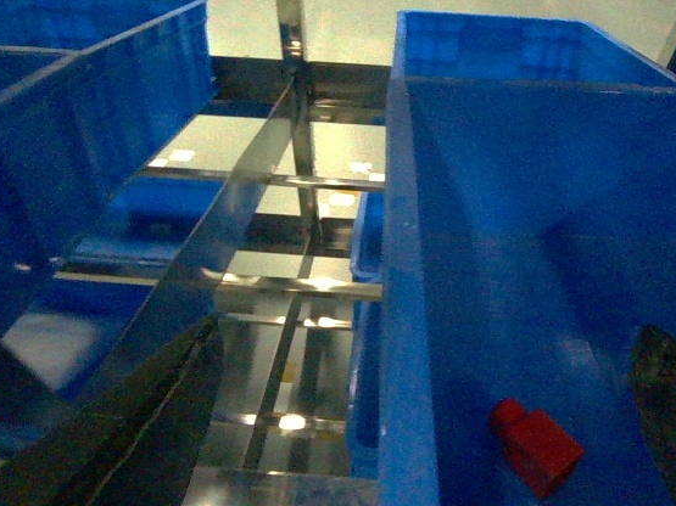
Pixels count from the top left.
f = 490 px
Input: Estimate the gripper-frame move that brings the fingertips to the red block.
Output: The fingertips need to go 88mm to the right, 200mm down and 117mm forward.
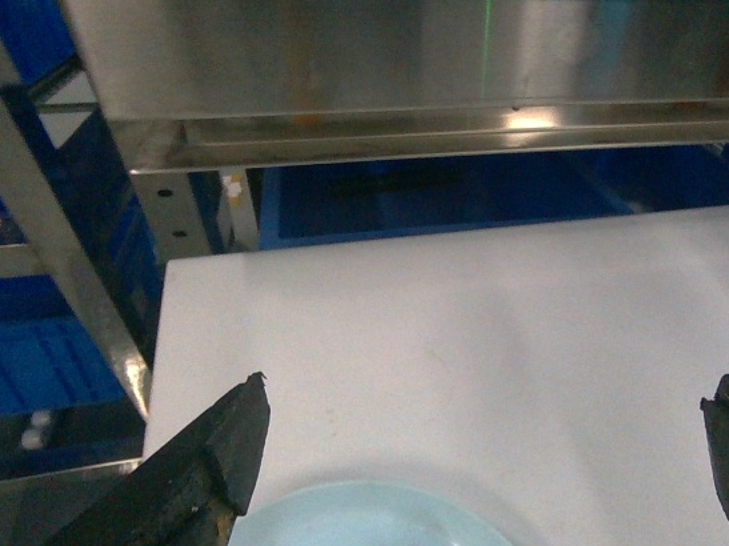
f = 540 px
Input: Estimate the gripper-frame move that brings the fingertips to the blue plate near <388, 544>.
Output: The fingertips need to go 31mm to the left, 161mm down and 77mm forward.
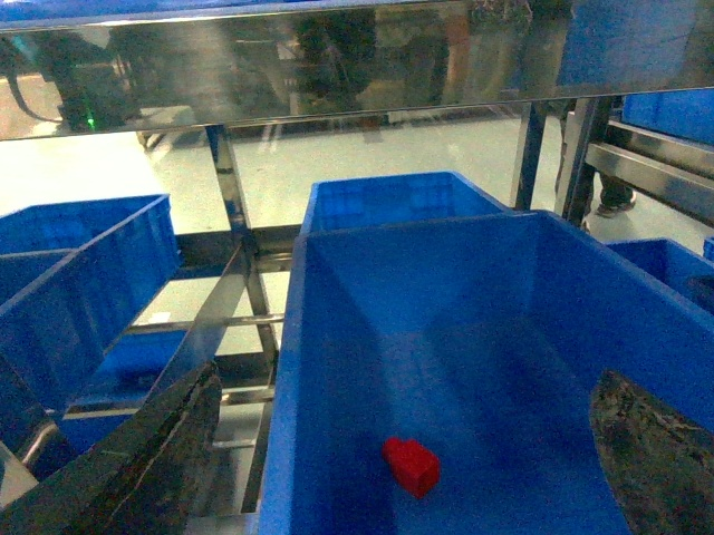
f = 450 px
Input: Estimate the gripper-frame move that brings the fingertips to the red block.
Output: The fingertips need to go 35mm to the right, 288mm down and 193mm forward.
